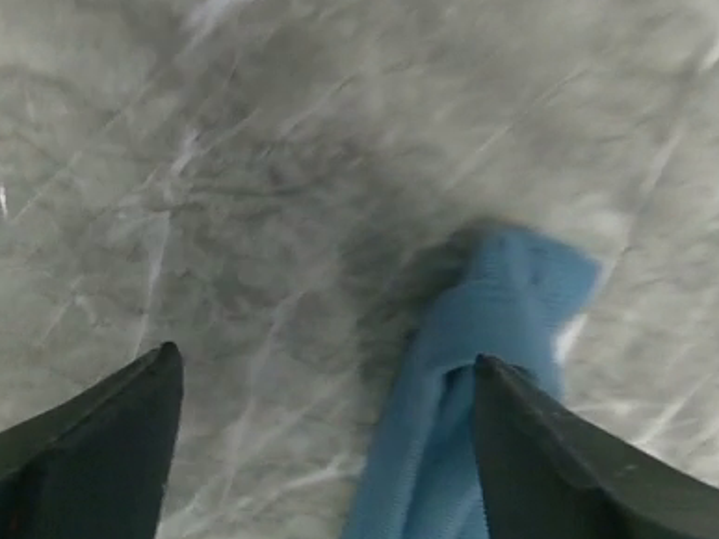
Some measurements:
need to line the fingers up with the shoulder strap at (487, 333), which way, left or right? Return JSON. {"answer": "right"}
How far away along the pointing direction is the shoulder strap at (487, 333) from the gripper fingertips, in centimetres? Return JSON. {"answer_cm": 2.8}
